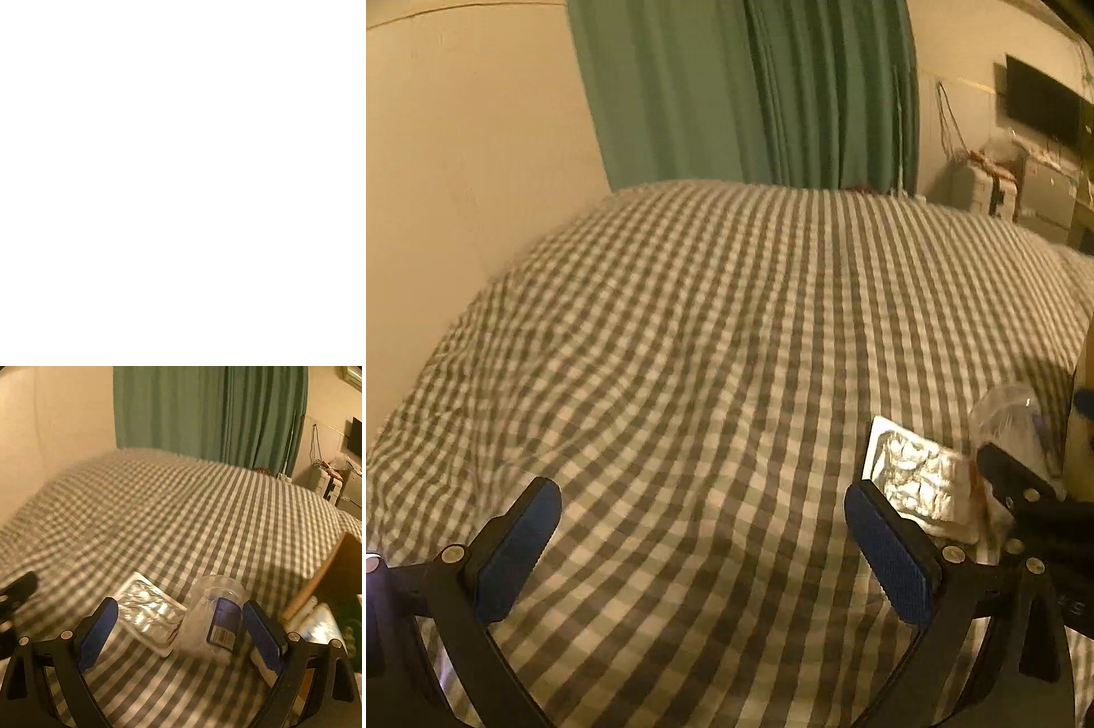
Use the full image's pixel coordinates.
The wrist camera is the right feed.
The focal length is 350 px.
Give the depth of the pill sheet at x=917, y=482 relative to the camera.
Estimated at 0.182 m.
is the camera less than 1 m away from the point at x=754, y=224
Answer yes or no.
yes
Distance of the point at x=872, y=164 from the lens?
Roughly 1.761 m.
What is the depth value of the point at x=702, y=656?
0.097 m from the camera.
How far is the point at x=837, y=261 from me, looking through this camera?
Around 0.358 m.
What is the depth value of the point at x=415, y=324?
The point at x=415, y=324 sits about 0.278 m away.
